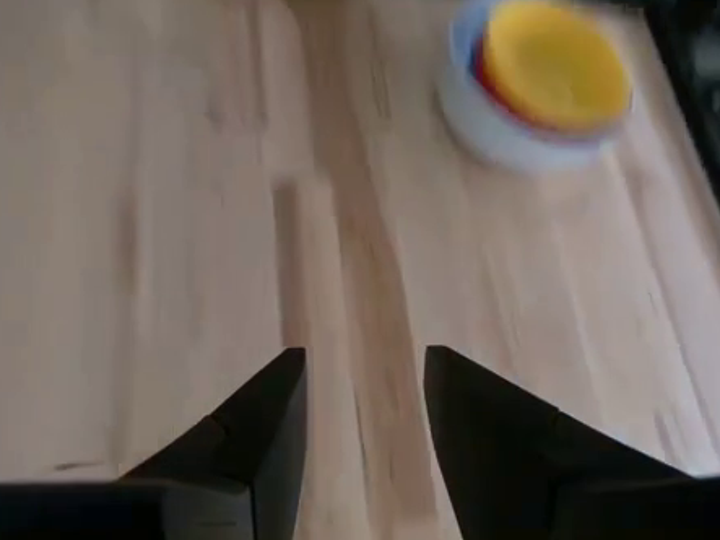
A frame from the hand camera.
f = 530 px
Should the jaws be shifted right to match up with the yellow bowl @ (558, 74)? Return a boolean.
True

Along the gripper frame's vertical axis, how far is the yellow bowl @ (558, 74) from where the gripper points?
Up: 2.4 in.

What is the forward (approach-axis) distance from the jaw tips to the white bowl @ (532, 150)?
12.1 in.

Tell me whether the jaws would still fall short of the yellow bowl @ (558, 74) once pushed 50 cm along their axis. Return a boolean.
False

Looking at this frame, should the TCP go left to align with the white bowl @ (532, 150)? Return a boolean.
False

